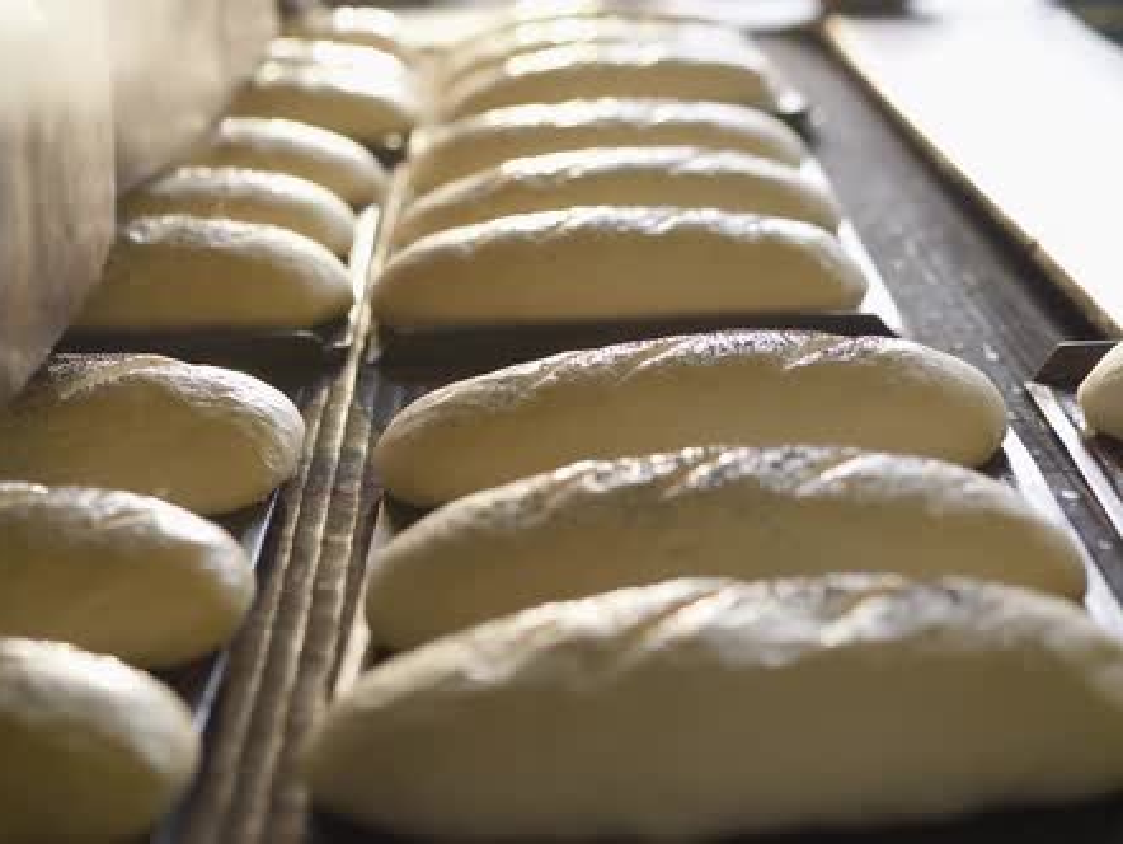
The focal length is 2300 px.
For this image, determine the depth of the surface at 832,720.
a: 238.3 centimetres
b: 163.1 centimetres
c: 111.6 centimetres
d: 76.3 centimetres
d: 76.3 centimetres
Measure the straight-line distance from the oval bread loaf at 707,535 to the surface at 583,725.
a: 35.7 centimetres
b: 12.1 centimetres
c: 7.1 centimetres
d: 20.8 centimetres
b: 12.1 centimetres
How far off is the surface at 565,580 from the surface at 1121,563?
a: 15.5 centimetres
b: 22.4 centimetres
b: 22.4 centimetres
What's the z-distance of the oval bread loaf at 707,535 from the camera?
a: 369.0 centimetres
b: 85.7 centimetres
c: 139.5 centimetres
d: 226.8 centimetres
b: 85.7 centimetres
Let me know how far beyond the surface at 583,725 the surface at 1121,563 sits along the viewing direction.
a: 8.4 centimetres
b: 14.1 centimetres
b: 14.1 centimetres
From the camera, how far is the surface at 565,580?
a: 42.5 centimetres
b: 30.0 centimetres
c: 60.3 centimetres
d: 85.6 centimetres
d: 85.6 centimetres
